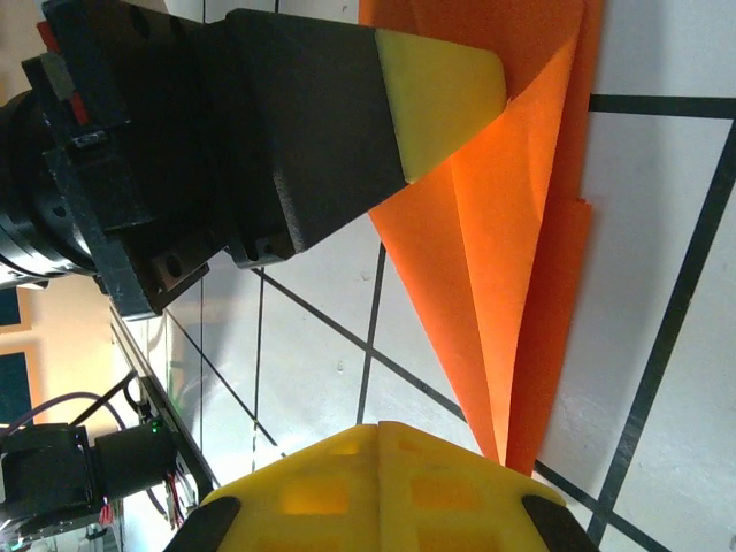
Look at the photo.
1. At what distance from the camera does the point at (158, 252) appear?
104 mm
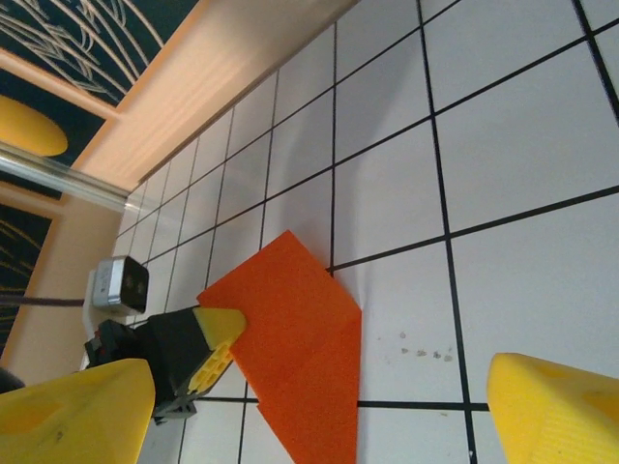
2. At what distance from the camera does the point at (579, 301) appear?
183 mm
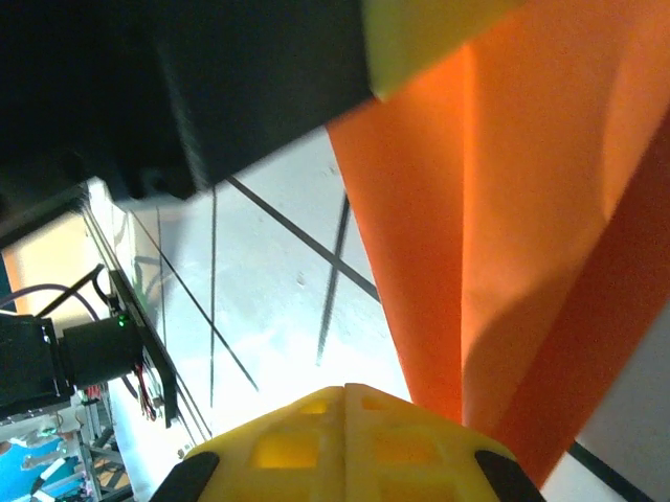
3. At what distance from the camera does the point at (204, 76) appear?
62 mm
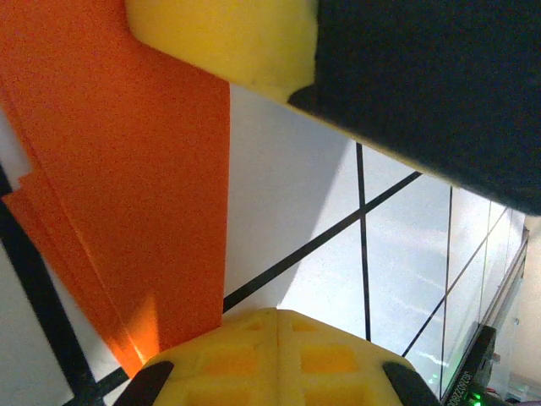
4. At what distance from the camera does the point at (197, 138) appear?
70 mm
